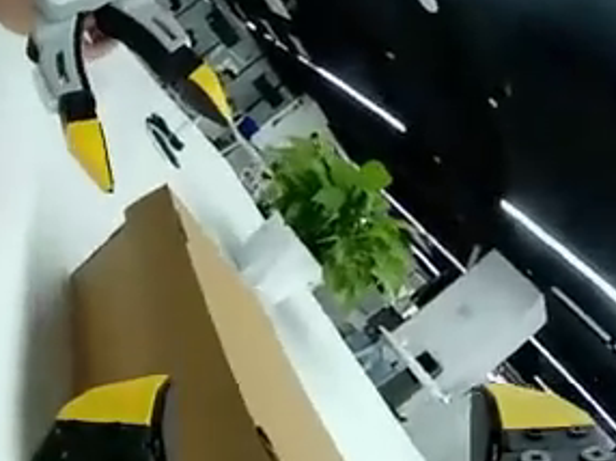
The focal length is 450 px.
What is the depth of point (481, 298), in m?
5.075
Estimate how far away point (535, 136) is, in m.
3.213
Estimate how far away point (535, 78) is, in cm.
277.0
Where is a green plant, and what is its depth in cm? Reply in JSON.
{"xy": [328, 197], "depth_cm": 78.4}
